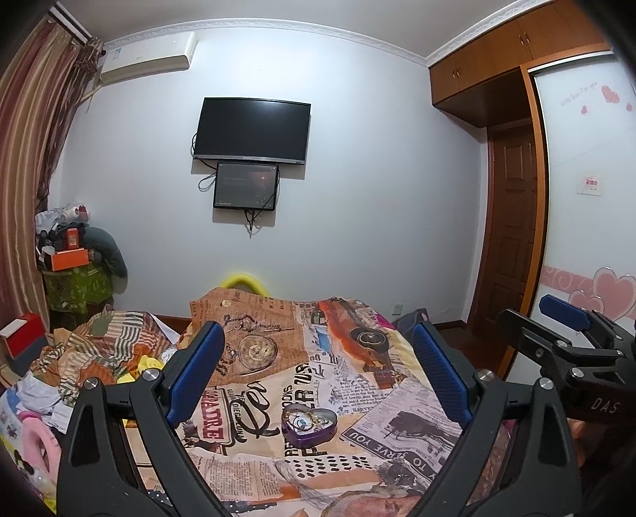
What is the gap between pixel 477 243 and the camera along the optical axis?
199.0 cm

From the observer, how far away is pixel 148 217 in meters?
1.35

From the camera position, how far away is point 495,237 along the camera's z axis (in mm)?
1755

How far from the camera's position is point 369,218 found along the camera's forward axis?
5.619 ft

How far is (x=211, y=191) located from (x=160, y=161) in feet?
1.46

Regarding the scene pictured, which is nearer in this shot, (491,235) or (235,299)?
(235,299)

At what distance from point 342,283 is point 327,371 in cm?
118.2

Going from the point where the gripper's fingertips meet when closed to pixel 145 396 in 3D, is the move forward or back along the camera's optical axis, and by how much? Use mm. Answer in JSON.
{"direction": "back", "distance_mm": 72}

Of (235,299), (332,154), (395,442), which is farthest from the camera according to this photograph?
(332,154)

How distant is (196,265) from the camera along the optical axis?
1.49m

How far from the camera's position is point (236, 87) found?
1325mm

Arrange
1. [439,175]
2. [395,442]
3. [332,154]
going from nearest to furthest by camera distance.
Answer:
1. [395,442]
2. [332,154]
3. [439,175]

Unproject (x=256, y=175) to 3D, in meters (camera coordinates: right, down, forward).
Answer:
(-0.376, -0.498, 1.415)

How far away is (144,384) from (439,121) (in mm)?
2336

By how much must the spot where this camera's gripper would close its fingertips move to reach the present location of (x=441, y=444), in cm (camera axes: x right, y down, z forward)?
(21.4, 29.0, 15.7)

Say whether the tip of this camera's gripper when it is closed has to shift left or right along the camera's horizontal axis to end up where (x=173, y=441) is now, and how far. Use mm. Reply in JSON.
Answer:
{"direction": "left", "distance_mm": 42}

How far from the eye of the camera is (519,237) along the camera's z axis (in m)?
1.48

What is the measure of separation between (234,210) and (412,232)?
1.33 metres

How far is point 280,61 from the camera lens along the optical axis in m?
1.35

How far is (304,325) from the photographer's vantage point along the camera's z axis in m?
0.84

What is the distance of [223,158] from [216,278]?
0.79 meters

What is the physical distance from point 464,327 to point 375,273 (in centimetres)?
123.3

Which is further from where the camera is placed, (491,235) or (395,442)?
(491,235)

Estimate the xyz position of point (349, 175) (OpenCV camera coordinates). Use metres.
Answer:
(0.216, -0.561, 1.623)

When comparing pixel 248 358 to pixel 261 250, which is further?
pixel 261 250

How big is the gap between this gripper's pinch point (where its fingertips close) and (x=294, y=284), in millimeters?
1565

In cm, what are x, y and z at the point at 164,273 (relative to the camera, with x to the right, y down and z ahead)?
(-105.6, 12.1, 143.8)
